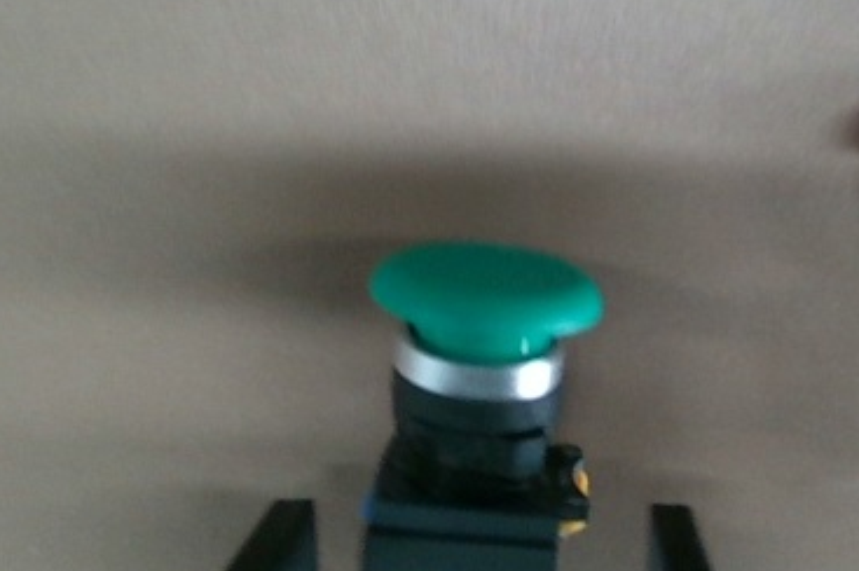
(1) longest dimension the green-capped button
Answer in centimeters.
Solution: 3.9
